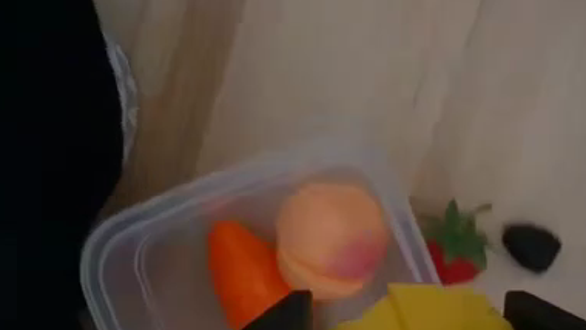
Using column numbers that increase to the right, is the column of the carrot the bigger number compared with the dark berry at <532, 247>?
no

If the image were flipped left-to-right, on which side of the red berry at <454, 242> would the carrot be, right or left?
right

